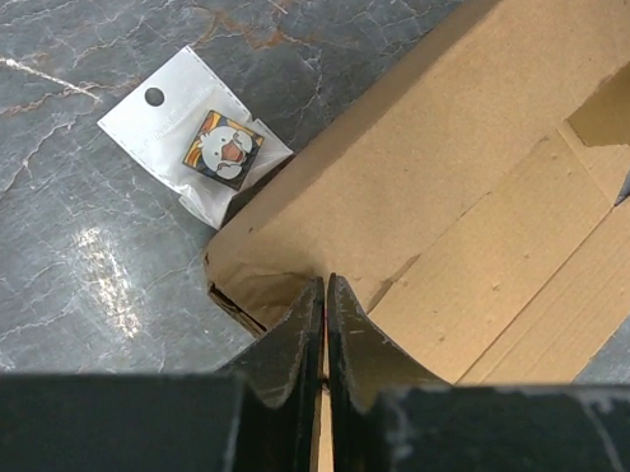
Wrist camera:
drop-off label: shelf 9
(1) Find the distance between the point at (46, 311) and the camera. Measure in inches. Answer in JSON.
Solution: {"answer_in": 8.3}
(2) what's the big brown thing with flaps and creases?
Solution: a cardboard box
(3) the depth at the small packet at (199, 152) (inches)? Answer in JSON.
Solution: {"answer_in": 8.3}
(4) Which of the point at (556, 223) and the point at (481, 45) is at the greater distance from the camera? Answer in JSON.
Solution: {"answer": "point at (556, 223)"}
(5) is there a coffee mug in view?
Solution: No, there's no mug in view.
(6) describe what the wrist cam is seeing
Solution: A dark gripper is over a brown cardboard box on a grey marbled surface, with a small white packet holding a square cartoon-faced item beside the box.
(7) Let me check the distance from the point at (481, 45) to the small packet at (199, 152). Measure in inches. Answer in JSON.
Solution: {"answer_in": 4.7}
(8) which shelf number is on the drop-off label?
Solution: shelf 9
